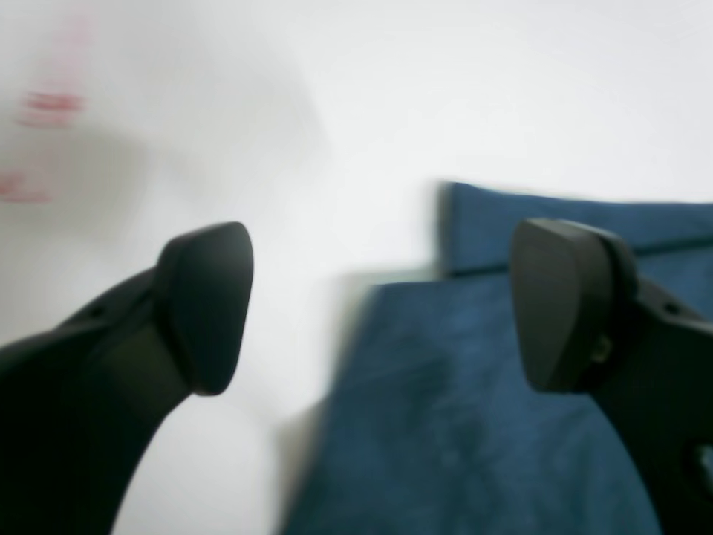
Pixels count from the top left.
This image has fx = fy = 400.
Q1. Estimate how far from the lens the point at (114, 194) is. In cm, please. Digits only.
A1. 19.1

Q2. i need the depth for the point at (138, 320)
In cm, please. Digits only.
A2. 7.5

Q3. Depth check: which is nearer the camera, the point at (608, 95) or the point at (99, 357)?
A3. point at (99, 357)

